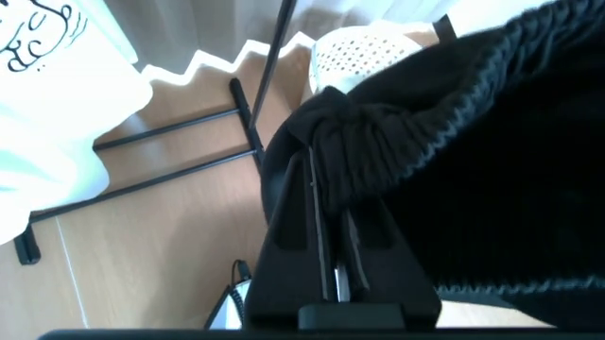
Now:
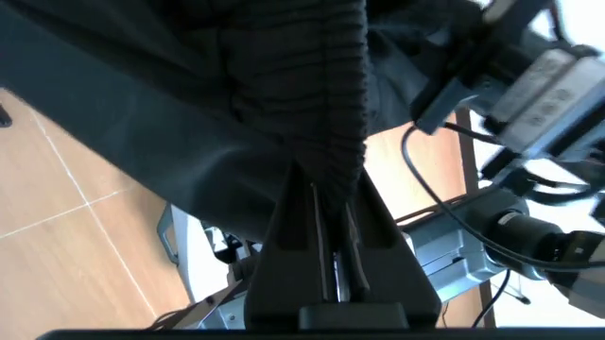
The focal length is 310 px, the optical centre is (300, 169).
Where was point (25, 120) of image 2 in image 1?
[56, 252]
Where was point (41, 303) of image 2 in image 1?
out of view
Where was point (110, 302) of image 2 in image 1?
out of view
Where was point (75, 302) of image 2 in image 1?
out of view
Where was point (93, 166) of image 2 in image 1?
[116, 306]
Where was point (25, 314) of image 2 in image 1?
out of view
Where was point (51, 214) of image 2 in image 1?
out of view
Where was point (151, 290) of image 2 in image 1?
out of view
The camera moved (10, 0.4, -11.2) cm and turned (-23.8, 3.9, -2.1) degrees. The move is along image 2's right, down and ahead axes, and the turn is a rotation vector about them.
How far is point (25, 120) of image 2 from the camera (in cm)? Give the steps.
In image 1: (56, 252)
Lens distortion: small
Without the rotation = (56, 252) rotated by (23.8, -3.9, 2.1) degrees = (24, 112)
Parallax in y = 112 - 120 = -8 px, too small to triangulate
Estimated depth: about 100.0 cm
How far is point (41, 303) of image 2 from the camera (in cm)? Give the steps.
In image 1: out of view, so can't triangulate
Estimated depth: about 109.4 cm
